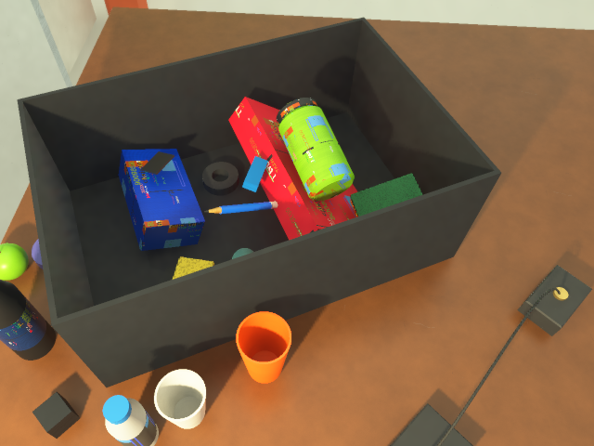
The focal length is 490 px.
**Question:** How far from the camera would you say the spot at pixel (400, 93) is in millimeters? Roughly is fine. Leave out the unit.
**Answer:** 850

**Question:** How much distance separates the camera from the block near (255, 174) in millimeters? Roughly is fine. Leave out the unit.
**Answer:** 758

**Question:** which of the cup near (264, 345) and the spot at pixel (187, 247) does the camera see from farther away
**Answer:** spot at pixel (187, 247)

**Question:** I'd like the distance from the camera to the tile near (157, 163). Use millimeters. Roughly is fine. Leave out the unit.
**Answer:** 830

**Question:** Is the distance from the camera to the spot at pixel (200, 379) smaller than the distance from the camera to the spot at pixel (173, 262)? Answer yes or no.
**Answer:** yes

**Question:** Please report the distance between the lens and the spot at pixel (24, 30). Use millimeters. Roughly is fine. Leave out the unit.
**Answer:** 1264

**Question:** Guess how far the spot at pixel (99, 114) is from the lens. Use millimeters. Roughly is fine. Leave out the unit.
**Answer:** 813

